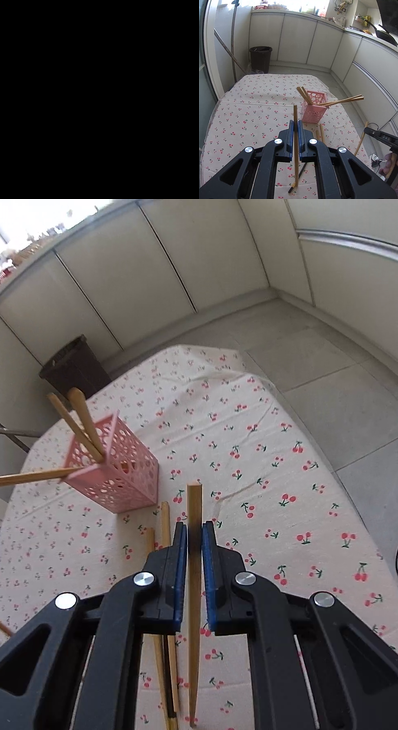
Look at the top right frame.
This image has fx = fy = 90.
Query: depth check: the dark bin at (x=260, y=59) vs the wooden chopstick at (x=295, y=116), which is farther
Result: The dark bin
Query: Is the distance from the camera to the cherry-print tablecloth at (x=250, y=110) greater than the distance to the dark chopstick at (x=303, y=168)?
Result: Yes
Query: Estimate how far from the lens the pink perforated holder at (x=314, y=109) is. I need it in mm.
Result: 302 millimetres
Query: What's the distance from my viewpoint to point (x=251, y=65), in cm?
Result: 90.1 centimetres
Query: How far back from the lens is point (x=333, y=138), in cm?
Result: 32.3 centimetres
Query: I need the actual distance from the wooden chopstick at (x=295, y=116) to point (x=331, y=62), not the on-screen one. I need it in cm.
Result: 139.3 centimetres
